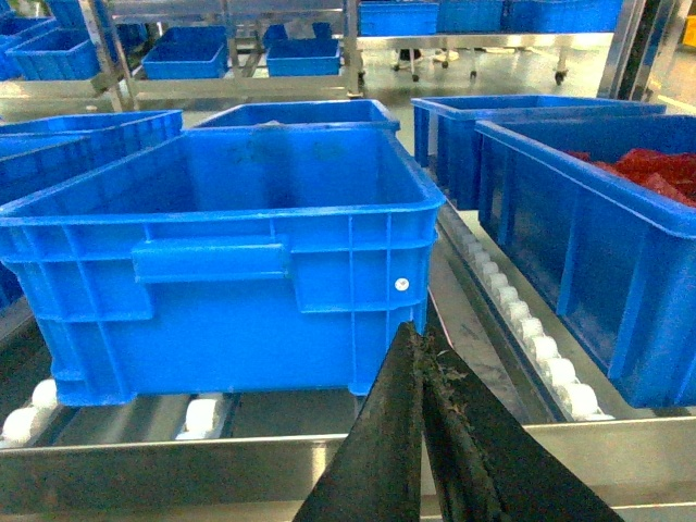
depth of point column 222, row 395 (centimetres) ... 37.9
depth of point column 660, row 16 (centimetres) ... 85.3
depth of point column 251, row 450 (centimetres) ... 30.1
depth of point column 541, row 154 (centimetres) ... 45.8
